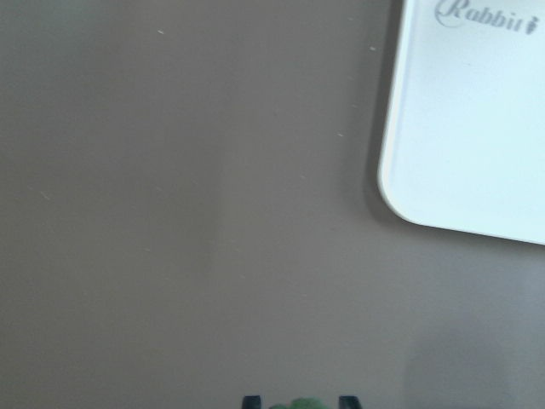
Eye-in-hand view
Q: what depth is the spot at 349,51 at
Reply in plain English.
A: The z-distance from the camera to the spot at 349,51 is 298 millimeters.
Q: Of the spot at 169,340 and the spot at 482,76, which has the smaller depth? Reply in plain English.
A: Between the spot at 169,340 and the spot at 482,76, the one more in the foreground is the spot at 169,340.
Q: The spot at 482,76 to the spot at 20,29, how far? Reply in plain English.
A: The Euclidean distance from the spot at 482,76 to the spot at 20,29 measures 339 millimeters.
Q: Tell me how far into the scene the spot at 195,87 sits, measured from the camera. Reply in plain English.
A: The estimated depth of the spot at 195,87 from the camera is 281 millimeters.
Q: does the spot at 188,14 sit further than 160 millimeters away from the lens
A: Yes.
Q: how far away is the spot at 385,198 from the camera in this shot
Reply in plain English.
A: The z-distance from the camera to the spot at 385,198 is 283 millimeters.
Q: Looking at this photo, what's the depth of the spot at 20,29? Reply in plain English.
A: From the lens, the spot at 20,29 is about 269 millimeters away.
